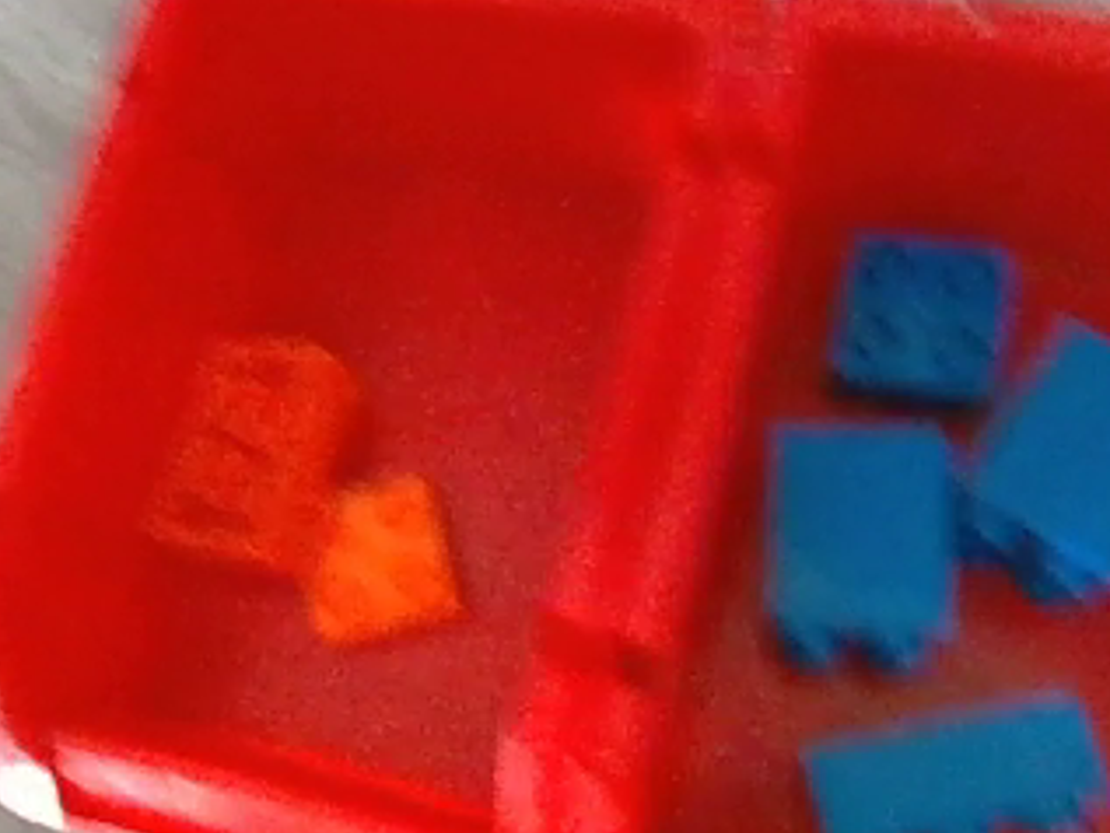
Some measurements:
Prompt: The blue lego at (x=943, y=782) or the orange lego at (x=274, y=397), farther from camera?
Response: My answer is the orange lego.

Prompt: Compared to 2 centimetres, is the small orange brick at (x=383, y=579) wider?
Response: yes

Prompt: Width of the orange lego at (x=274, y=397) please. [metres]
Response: Approximately 0.034 metres.

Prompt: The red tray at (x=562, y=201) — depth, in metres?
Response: Around 0.317 metres.

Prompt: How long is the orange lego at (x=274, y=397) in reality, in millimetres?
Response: Roughly 50 millimetres at its longest.

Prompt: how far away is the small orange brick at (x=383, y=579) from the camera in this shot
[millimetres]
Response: Approximately 298 millimetres.

